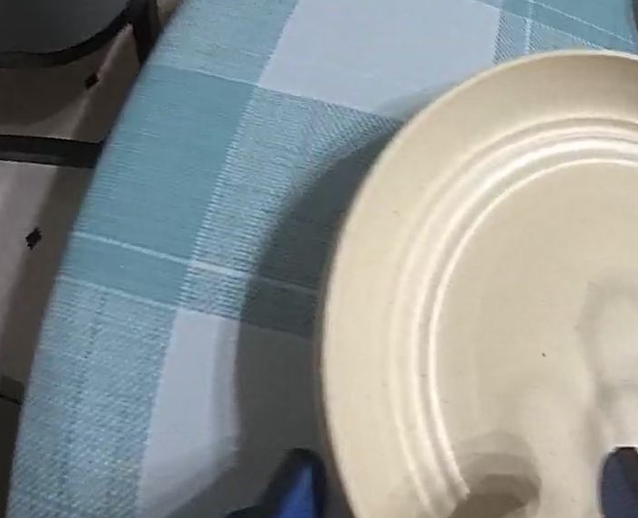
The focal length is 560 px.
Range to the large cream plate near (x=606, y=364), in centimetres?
The large cream plate near (x=606, y=364) sits about 13.8 centimetres away.
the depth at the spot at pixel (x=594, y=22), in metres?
Roughly 0.203 metres from the viewpoint.
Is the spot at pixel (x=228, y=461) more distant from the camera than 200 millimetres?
No
